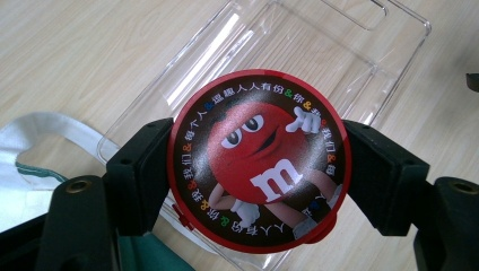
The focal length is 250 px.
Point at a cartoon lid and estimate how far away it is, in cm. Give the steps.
Pixel: (260, 153)
Opposite edges: (167, 161), (349, 161)
Span in pixels = 349 − 167 = 182 px
True span ≈ 6.6 cm
Depth = focal length × true span ÷ span in pixels = 250 × 6.6 ÷ 182 = 9.1 cm
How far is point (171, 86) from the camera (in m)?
0.274
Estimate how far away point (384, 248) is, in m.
0.249
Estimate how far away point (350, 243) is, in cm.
24.9
